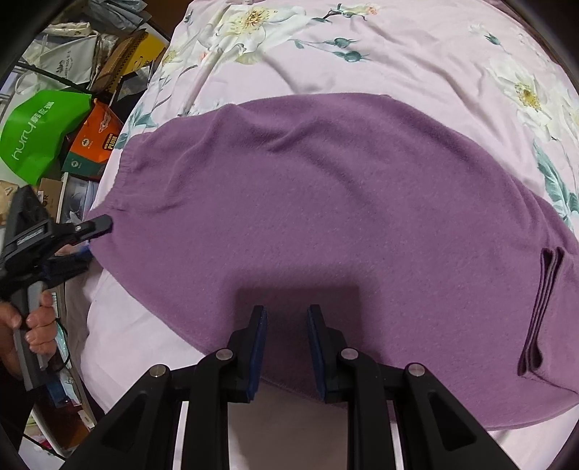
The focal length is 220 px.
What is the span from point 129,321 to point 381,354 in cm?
21.8

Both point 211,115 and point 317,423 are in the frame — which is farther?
point 211,115

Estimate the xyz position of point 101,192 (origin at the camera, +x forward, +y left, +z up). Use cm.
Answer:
(24.2, 28.6, 9.0)

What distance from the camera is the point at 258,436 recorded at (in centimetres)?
11.9

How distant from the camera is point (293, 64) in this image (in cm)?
16.8

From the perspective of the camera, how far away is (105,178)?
244mm

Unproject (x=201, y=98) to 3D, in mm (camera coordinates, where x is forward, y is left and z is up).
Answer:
(201, 102, 180)

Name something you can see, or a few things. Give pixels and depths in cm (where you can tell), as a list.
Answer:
- bed (362,51)
- green bag (40,134)
- purple garment (326,224): 13.2 cm
- orange box (98,141)

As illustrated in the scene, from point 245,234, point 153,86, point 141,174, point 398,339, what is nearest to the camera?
point 398,339

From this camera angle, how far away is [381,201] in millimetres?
124

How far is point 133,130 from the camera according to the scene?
23.6 cm

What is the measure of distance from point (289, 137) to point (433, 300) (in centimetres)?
14.3

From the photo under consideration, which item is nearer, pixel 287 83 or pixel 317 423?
pixel 317 423

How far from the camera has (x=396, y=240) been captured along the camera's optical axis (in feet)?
0.394

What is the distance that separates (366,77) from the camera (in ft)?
0.480

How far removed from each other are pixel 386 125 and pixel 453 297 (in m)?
0.121

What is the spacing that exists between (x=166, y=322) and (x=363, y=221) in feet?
0.520

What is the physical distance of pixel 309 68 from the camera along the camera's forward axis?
16.3 cm
